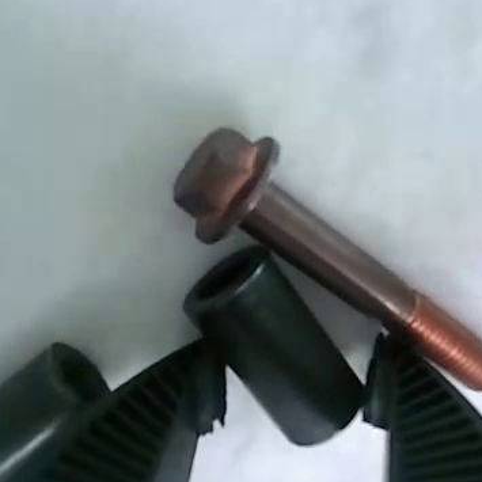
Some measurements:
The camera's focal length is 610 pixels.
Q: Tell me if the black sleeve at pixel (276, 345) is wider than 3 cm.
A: No.
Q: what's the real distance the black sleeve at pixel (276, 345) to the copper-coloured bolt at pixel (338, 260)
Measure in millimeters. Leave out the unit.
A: 19
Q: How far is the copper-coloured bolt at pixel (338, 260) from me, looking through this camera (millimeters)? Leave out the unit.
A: 111
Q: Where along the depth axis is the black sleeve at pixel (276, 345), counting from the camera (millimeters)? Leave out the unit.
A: 107
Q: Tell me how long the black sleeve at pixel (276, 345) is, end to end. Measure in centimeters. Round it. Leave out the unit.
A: 4
